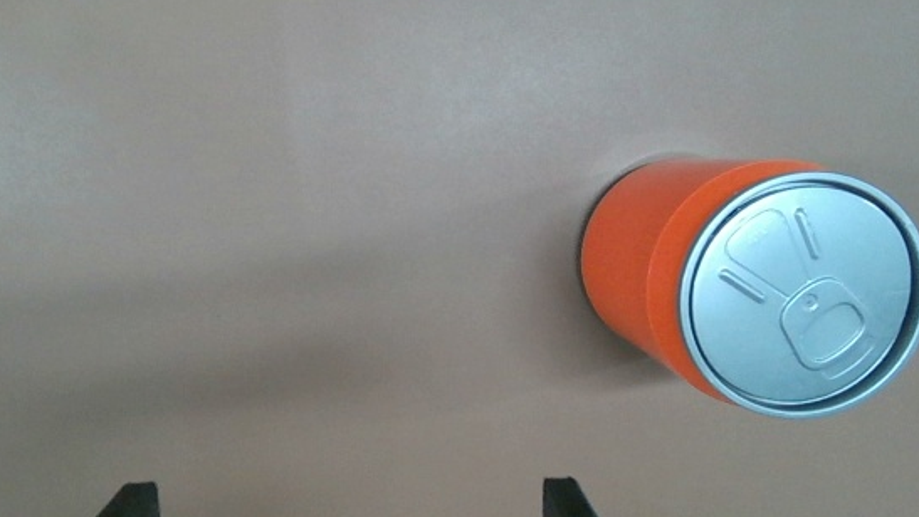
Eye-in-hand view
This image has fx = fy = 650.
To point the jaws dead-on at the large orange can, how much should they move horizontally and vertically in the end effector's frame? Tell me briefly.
Approximately 25 cm right and 1 cm up.
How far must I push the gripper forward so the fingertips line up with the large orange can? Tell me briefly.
About 26 cm along the axis.
